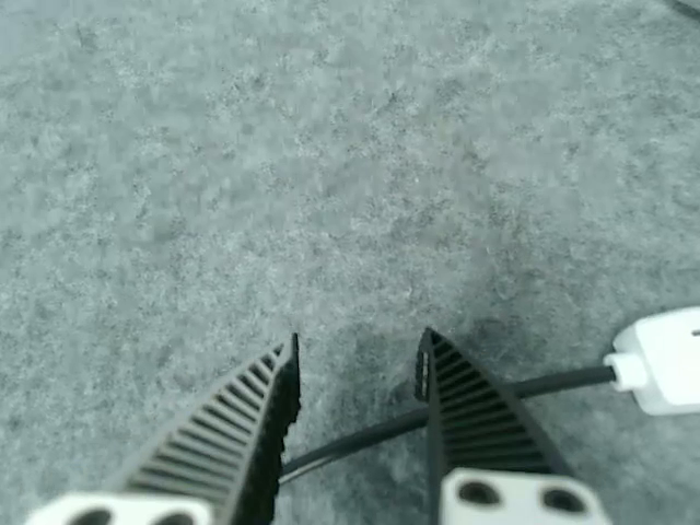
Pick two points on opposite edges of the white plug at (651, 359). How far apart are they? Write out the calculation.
Real size ≈ 3.0 cm
Edge pixels: (651, 316), (651, 413)
Apparent size = 413 - 316 = 97 px
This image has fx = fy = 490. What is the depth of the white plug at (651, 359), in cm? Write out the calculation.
Depth = focal length × real size / apparent size = 490 × 3.0 / 97 = 15.2 cm
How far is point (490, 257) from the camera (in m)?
0.195
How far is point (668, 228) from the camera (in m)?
0.196
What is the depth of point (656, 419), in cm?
16.3
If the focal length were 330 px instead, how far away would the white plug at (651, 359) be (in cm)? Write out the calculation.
Depth = focal length × real size / apparent size = 330 × 3.0 / 97 = 10.2 cm
